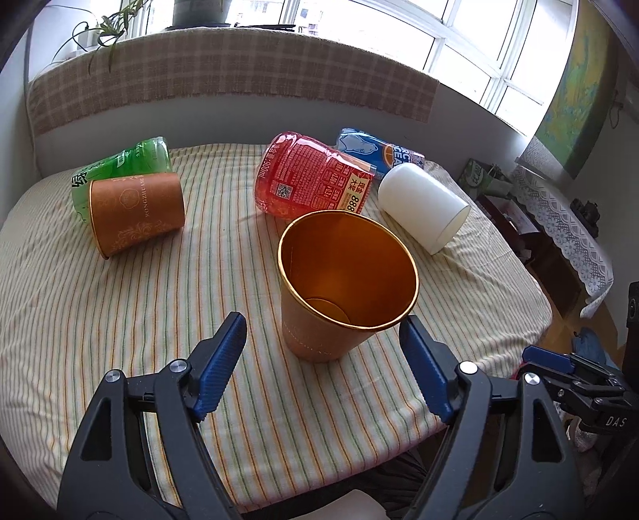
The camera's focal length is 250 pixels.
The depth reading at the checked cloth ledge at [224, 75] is 13 inches.
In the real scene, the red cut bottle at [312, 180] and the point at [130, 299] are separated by 7 inches, point to point.
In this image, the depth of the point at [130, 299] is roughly 6 inches.
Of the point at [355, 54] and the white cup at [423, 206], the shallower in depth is the white cup at [423, 206].
